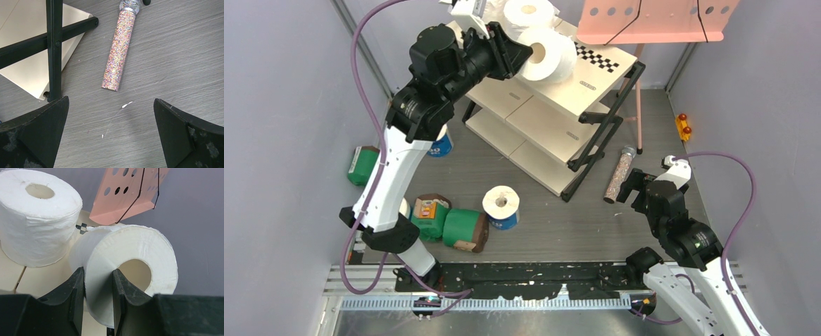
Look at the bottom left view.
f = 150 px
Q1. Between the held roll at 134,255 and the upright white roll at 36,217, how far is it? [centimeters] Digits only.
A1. 11.8

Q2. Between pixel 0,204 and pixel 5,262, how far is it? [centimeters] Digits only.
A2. 9.8

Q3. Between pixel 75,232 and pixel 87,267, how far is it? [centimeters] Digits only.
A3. 21.2

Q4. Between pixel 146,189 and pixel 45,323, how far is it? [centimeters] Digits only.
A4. 53.2

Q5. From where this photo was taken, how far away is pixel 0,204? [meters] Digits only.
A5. 0.159

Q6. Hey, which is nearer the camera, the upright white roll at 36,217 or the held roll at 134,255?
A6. held roll

